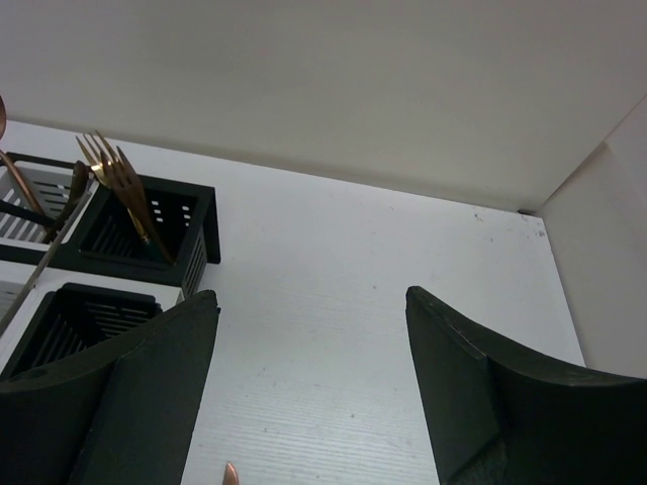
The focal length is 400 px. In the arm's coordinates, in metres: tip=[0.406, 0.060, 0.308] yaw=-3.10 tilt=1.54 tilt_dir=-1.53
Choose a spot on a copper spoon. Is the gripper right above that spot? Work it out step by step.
Copper spoon: at (32, 201)
Spot straight below the gripper: (273, 453)
Error right in the image ≈ -0.233 m
Error up in the image ≈ 0.173 m
Image right, in the arm's axes = (cos(yaw), sin(yaw)) = (cos(-3.10), sin(-3.10)) = (-0.999, -0.042)
Image up, in the arm's axes = (-sin(yaw), cos(yaw)) = (0.042, -0.999)
Move = error right × image right + error up × image up = -0.233 × (-0.999, -0.042) + 0.173 × (0.042, -0.999) = (0.240, -0.163) m
Target = tip + move = (0.406, 0.060) + (0.240, -0.163) = (0.646, -0.103) m
Distance to move = √(0.240² + (-0.163)²) = 0.290 m
Lined up (within 0.02 m)? 0.290 ≥ 0.02, so no
